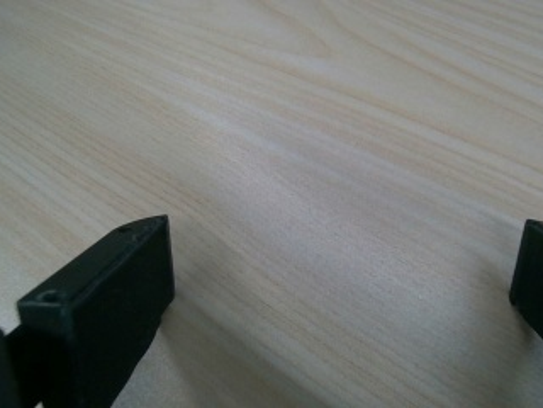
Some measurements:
[INFO] the surface at (x=481, y=196) distance from viewpoint: 11 centimetres.
[INFO] the surface at (x=163, y=169) depth value: 12 centimetres.
[INFO] estimated depth of the surface at (x=236, y=109): 13 centimetres.
[INFO] depth of the surface at (x=117, y=351): 7 centimetres.
[INFO] line length the surface at (x=530, y=174) to the surface at (x=163, y=169): 12 centimetres.
